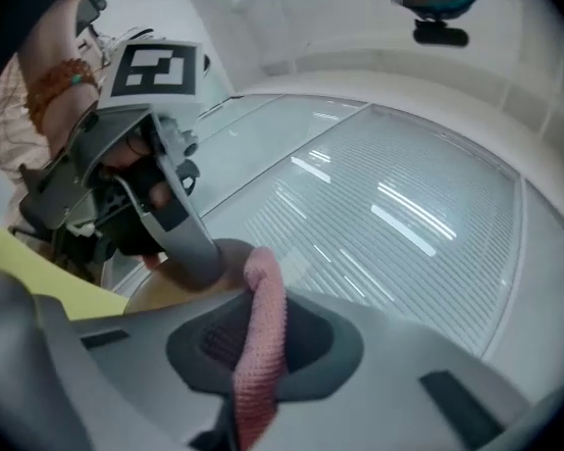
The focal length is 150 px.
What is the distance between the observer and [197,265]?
0.354 feet

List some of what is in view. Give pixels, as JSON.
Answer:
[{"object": "pink knitted cloth", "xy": [263, 345]}]

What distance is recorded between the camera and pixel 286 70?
2.16 meters

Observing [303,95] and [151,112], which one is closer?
[151,112]

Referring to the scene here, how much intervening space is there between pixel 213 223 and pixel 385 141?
0.93 metres

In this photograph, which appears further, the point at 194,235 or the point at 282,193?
the point at 282,193

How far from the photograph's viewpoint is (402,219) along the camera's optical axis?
1.449ft

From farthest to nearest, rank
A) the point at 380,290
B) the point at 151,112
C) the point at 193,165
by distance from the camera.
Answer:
1. the point at 193,165
2. the point at 380,290
3. the point at 151,112

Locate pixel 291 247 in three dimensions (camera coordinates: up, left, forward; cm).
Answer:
(-7.3, -3.1, 51.0)

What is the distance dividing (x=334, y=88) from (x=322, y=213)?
1488 millimetres

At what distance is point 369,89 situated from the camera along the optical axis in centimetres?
97.3

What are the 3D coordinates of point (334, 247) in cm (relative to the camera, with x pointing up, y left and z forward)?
(-6.9, -16.1, 46.9)

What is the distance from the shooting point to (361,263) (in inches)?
16.59

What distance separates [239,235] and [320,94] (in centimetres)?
147.1

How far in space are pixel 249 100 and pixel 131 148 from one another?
2483 mm

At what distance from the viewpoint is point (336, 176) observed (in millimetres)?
605

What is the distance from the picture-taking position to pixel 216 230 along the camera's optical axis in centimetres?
63.7

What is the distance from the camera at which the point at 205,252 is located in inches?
4.26
